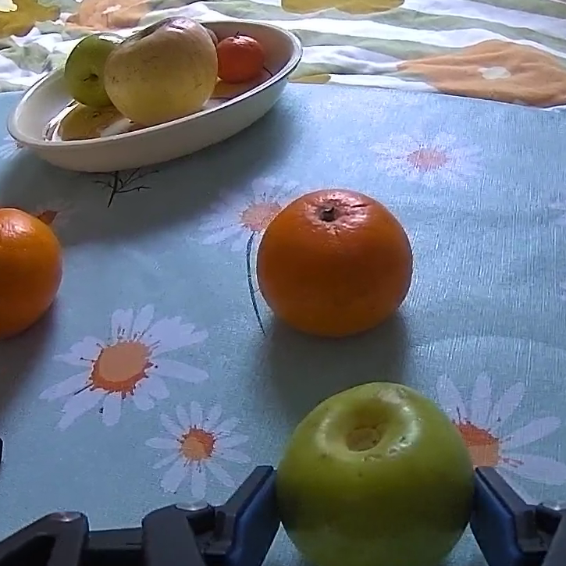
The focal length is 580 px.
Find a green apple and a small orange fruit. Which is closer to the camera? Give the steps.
Green apple: at (375, 481), depth ≈ 11.6 cm
Small orange fruit: at (238, 56), depth ≈ 35.5 cm
Compare the depths: 11.6 < 35.5
Answer: green apple
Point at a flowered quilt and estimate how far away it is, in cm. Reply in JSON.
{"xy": [441, 18], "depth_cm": 95.1}
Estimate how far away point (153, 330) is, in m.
0.226
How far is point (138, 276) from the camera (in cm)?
24.8
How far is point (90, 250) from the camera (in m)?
0.262
